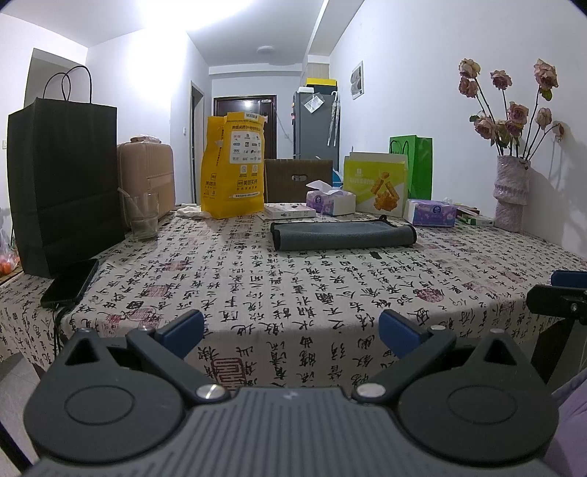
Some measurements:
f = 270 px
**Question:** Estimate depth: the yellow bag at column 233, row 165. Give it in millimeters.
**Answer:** about 733 millimeters

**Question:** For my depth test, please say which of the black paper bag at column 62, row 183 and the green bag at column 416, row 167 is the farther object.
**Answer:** the green bag

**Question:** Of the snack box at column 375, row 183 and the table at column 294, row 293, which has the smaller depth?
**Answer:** the table

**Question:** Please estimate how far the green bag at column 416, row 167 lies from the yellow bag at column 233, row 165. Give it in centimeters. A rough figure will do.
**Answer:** about 58 centimeters

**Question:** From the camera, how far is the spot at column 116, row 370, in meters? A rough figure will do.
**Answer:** about 0.05 meters

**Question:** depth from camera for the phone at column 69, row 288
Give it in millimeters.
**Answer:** about 309 millimeters

